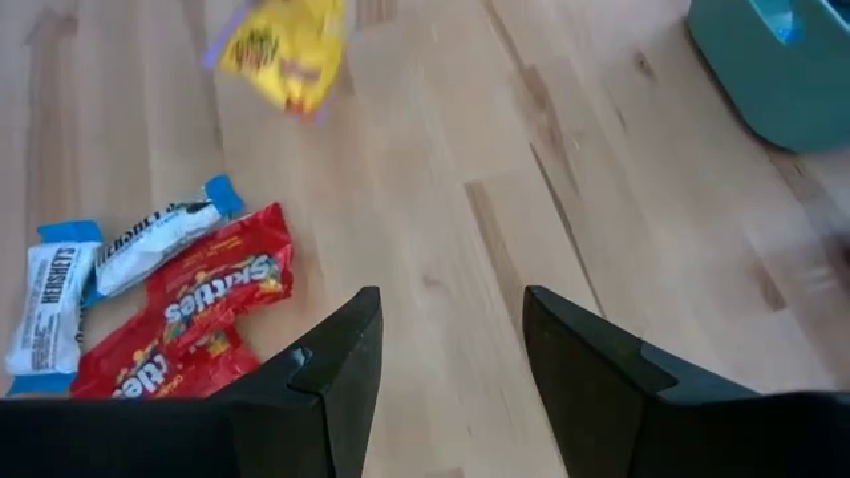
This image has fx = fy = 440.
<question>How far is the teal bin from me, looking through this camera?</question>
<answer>20 centimeters.</answer>
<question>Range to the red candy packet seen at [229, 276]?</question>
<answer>21 centimeters.</answer>
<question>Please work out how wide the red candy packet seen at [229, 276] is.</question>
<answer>7 centimeters.</answer>
